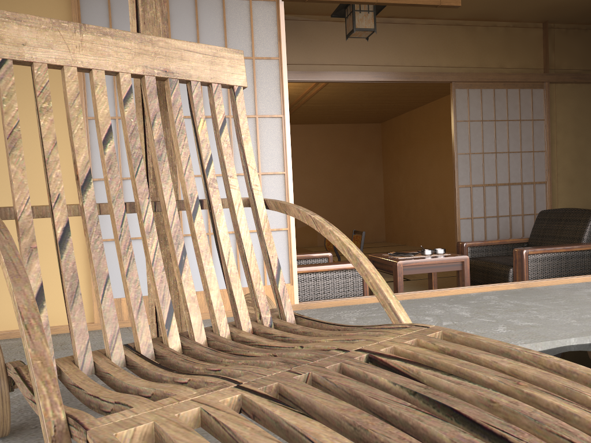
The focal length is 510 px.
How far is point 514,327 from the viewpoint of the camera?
2.07m

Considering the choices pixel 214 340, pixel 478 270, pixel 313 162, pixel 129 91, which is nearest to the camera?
pixel 214 340

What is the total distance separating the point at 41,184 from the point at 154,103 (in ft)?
4.79

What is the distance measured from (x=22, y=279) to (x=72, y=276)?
243 mm

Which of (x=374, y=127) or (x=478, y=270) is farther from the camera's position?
(x=374, y=127)

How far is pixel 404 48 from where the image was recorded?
4529 millimetres

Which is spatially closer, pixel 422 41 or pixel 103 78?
pixel 103 78

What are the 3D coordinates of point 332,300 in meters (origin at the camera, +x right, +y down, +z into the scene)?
(0.19, 0.36, 2.67)

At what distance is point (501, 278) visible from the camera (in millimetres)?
3700

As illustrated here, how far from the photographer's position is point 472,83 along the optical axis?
4.65 meters

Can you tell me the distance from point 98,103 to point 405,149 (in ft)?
29.6

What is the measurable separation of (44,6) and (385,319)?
83.1 inches

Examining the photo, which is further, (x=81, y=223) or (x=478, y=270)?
(x=478, y=270)

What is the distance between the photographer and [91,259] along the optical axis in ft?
3.32

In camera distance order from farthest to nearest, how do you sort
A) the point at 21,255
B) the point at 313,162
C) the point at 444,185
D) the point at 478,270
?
the point at 313,162 → the point at 444,185 → the point at 478,270 → the point at 21,255

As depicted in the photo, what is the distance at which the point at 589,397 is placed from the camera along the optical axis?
2.13ft

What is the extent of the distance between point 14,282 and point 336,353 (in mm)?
481

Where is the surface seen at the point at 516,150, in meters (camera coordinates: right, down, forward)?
(2.27, -0.84, 5.26)

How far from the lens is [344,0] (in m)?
2.56

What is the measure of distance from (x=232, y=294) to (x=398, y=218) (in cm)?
929

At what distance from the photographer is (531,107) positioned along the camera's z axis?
15.7ft

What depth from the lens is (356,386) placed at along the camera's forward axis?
2.18ft

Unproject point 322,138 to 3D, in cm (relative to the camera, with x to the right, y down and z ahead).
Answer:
(55, -192, 1047)
